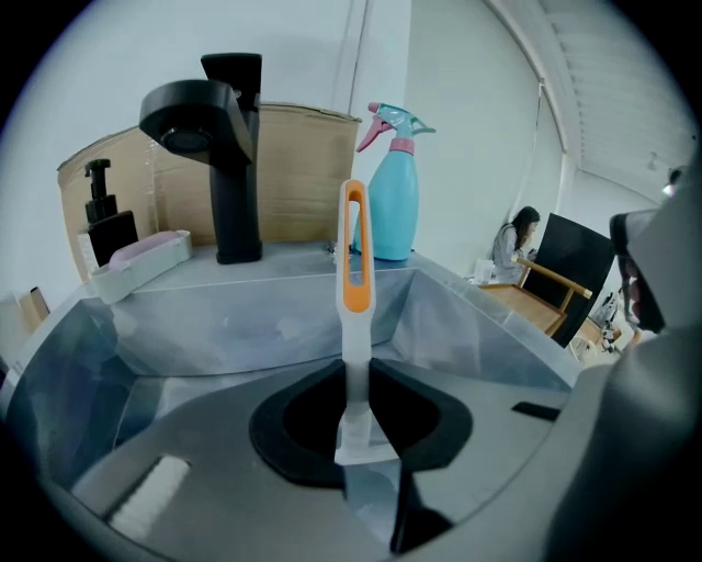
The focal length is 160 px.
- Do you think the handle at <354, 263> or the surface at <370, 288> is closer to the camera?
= surface at <370, 288>
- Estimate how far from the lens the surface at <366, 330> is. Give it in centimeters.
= 10.4
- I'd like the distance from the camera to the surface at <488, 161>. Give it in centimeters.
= 61.8
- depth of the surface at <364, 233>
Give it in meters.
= 0.121
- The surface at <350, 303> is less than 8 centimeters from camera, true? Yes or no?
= no
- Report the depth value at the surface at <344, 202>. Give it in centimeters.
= 12.8
